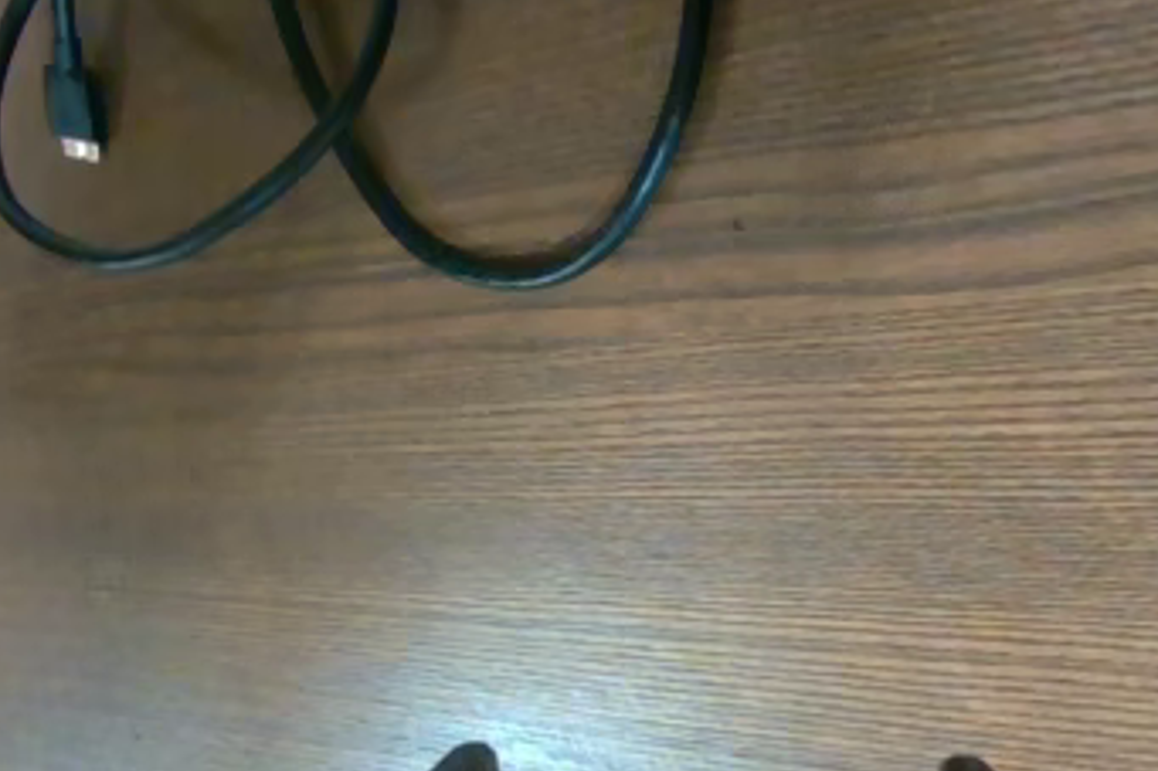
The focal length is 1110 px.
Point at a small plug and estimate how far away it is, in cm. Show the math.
Position in the image: (73, 93)
Edge pixels: (74, 69), (74, 157)
Apparent span = 157 - 69 = 88 px
Real span: about 2.5 cm
Distance = focal length * real span / apparent span = 1110 * 2.5 / 88 = 31.5 cm
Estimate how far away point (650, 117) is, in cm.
23.2
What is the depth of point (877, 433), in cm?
21.8
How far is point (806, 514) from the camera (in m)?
0.229
